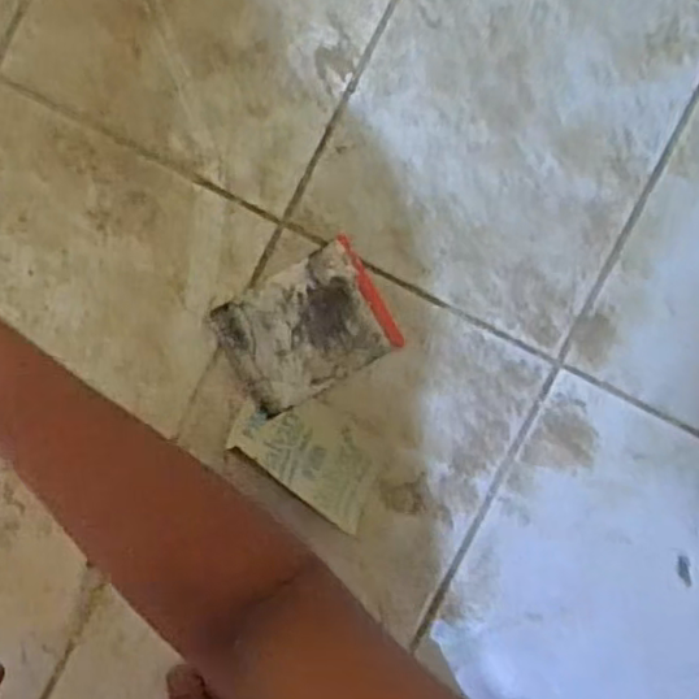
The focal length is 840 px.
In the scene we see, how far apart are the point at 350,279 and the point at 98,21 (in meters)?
0.22

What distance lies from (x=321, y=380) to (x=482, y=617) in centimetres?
19.0

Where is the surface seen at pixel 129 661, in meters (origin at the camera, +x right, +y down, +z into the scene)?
(-0.143, 0.200, 0.533)

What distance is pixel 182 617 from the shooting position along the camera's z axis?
356 millimetres

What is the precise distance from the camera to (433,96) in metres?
0.53

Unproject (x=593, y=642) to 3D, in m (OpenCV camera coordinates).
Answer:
(0.158, 0.193, 0.564)

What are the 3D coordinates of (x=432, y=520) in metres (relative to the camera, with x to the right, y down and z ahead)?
(0.052, 0.111, 0.548)

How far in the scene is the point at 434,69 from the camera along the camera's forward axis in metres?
0.53

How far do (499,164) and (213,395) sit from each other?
0.23 meters

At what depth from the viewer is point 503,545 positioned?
21.89 inches

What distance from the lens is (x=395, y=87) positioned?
0.53 meters

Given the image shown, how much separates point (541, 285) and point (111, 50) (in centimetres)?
30.8

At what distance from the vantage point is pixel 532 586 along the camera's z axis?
0.56 meters

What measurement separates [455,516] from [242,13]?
346 millimetres

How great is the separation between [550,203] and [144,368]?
0.915 ft

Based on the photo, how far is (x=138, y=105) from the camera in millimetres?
507

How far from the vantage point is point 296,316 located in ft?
1.72

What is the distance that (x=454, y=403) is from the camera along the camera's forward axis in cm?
54.5
